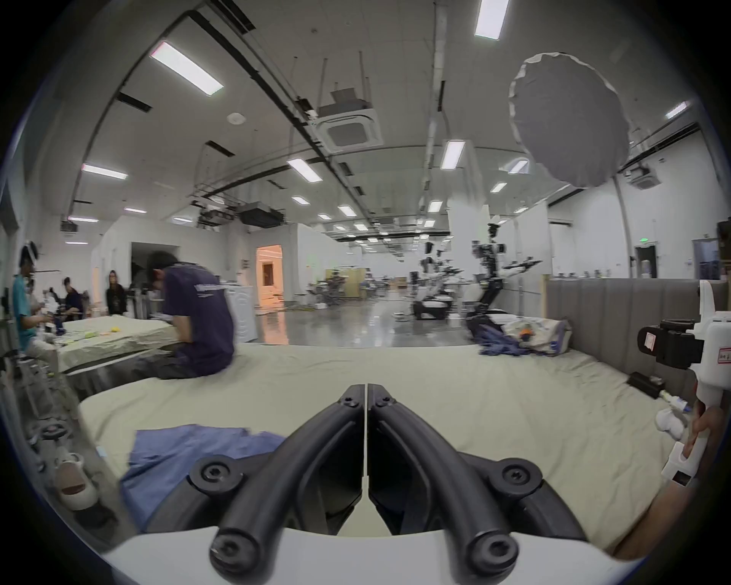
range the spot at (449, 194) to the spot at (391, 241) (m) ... 2.80
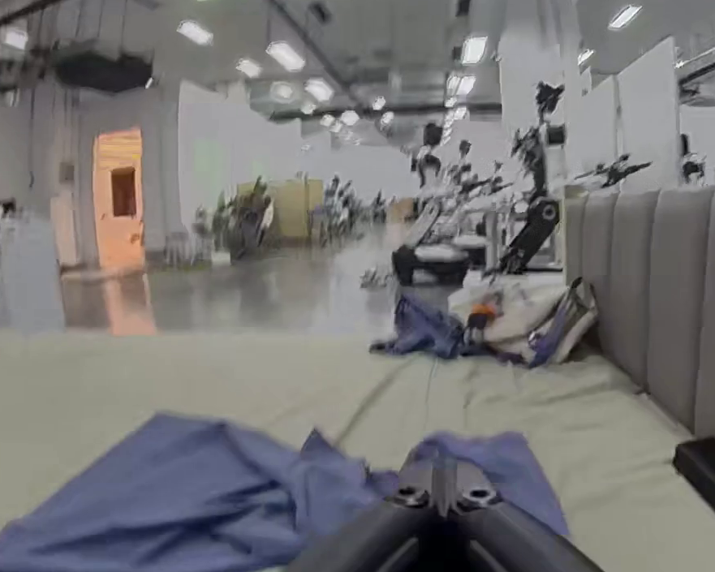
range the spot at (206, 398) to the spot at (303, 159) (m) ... 7.47
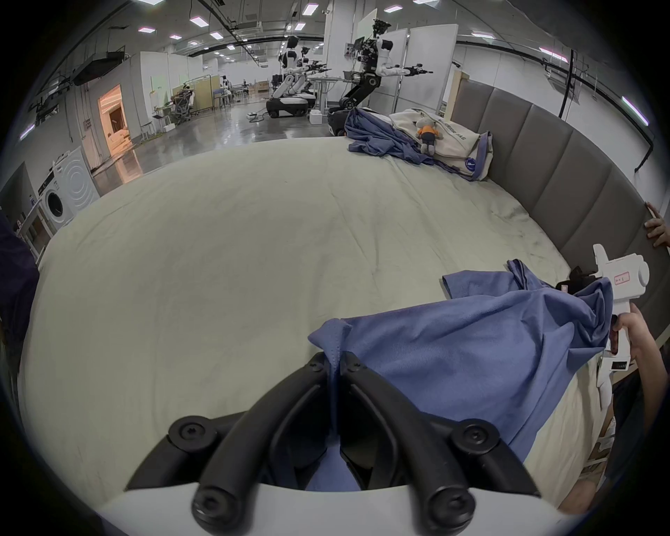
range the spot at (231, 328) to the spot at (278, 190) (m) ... 0.25
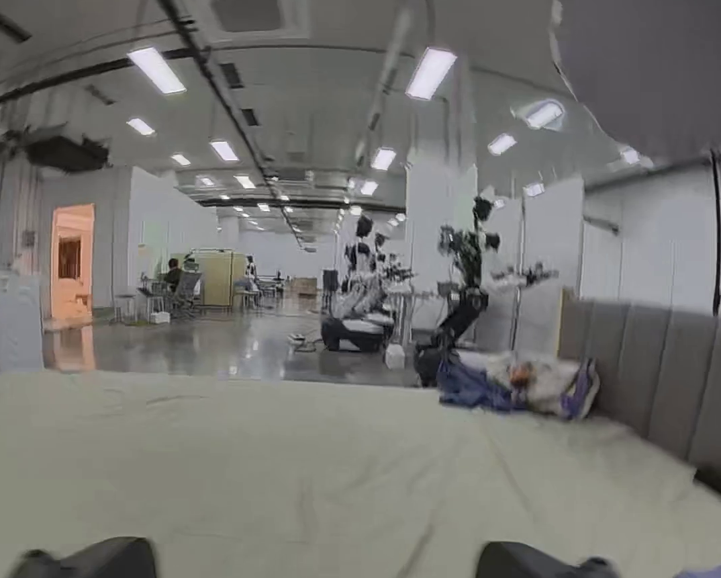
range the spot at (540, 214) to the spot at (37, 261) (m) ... 8.35
